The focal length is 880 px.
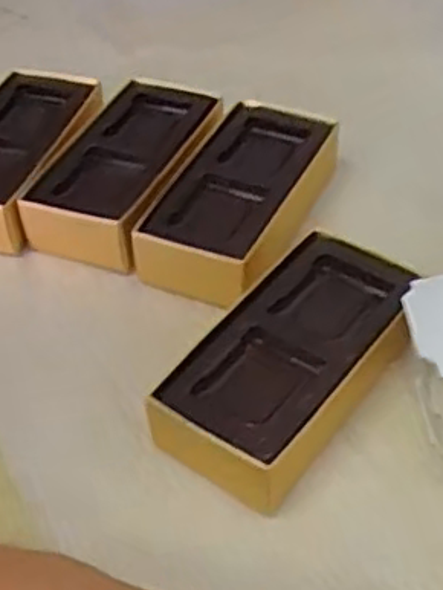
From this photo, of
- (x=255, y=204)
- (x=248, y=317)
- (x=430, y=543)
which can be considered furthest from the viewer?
(x=255, y=204)

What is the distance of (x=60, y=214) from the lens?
1.307ft

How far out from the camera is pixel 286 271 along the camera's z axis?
36.4 centimetres

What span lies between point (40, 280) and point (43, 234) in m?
0.023

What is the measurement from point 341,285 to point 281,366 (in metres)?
0.048

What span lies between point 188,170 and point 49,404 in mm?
133

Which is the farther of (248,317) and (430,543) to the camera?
(248,317)

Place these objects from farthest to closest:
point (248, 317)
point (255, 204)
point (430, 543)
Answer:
point (255, 204) > point (248, 317) > point (430, 543)

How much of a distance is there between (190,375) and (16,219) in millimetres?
138

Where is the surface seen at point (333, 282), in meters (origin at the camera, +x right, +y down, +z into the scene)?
(0.046, -0.005, 0.365)

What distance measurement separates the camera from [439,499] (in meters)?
0.322

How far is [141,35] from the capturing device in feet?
1.813

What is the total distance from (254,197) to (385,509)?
15.4cm

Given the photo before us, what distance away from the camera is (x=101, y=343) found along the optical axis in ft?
1.249

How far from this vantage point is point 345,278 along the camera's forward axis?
1.192ft

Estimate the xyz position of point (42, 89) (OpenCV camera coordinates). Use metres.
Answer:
(-0.099, -0.114, 0.478)

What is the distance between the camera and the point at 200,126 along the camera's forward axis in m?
0.438

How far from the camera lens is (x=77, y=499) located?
12.98 inches

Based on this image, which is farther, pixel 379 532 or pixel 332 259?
pixel 332 259

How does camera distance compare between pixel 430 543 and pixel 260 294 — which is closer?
pixel 430 543

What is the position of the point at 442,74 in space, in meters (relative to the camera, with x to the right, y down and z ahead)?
(0.133, -0.134, 0.536)

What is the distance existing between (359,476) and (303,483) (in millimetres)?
21

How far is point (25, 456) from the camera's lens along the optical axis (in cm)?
34.3
